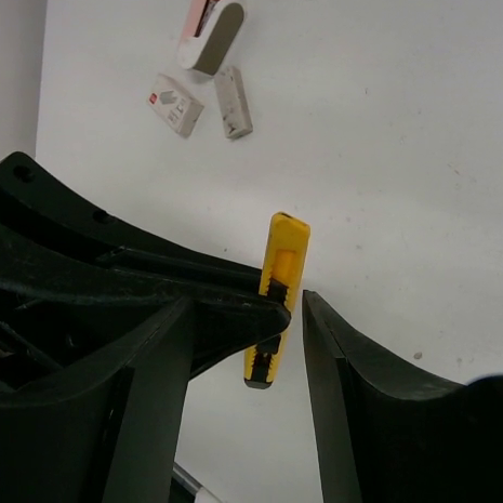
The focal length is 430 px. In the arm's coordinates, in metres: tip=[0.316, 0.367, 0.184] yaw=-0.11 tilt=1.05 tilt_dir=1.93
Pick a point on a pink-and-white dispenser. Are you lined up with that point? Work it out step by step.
Pink-and-white dispenser: at (210, 29)
Spot straight below the gripper: (254, 300)
Error right in the image ≈ -0.132 m
Error up in the image ≈ 0.188 m
Image right, in the arm's axes = (cos(yaw), sin(yaw)) = (cos(-0.11), sin(-0.11)) = (0.994, -0.110)
Image up, in the arm's axes = (-sin(yaw), cos(yaw)) = (0.110, 0.994)
Move = error right × image right + error up × image up = -0.132 × (0.994, -0.110) + 0.188 × (0.110, 0.994) = (-0.111, 0.201) m
Target = tip + move = (0.316, 0.367) + (-0.111, 0.201) = (0.205, 0.568) m
Distance to move = √((-0.111)² + 0.201²) = 0.230 m
Lined up (within 0.02 m)? 0.230 ≥ 0.02, so no
